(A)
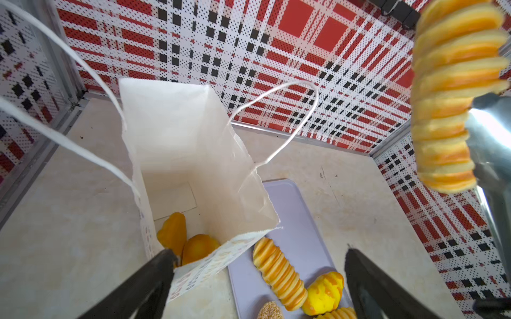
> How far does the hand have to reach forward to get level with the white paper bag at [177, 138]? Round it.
about 24 centimetres
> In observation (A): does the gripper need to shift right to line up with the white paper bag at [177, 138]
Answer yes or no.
no
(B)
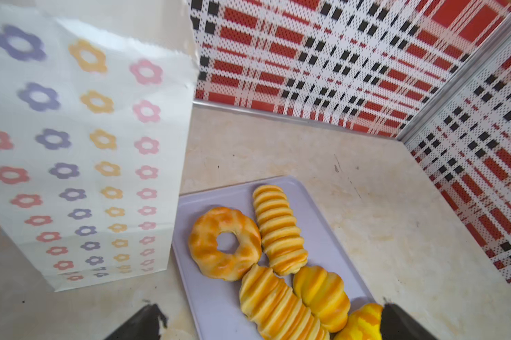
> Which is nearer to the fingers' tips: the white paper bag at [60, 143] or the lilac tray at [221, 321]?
the white paper bag
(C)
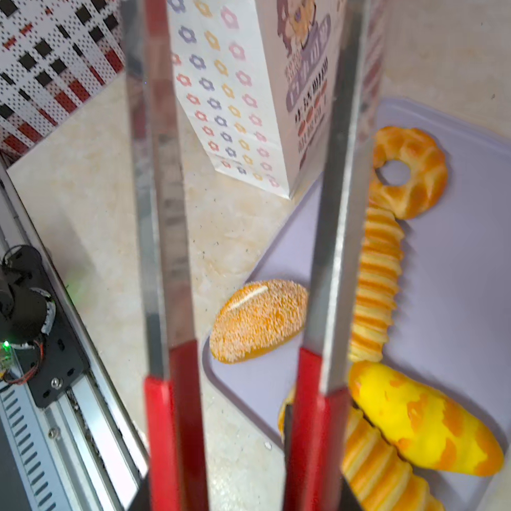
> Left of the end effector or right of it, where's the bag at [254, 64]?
right
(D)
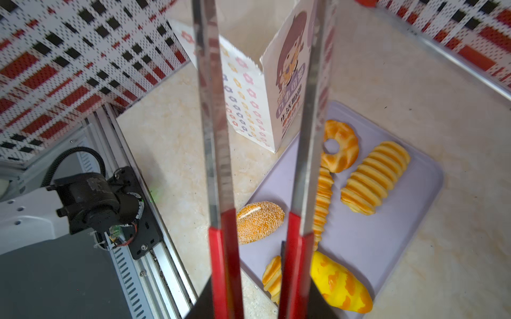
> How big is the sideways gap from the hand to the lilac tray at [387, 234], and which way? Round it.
24 centimetres to the right
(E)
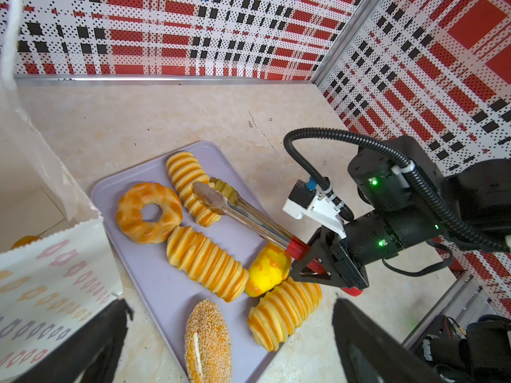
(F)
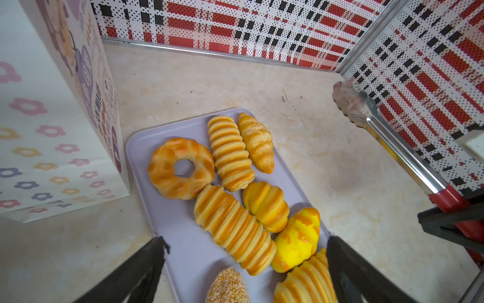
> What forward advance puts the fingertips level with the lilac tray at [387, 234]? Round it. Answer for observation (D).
about 17 centimetres
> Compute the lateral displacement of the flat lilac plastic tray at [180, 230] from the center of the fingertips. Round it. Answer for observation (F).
10 centimetres to the left
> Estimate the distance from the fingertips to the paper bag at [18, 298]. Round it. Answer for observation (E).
about 12 centimetres
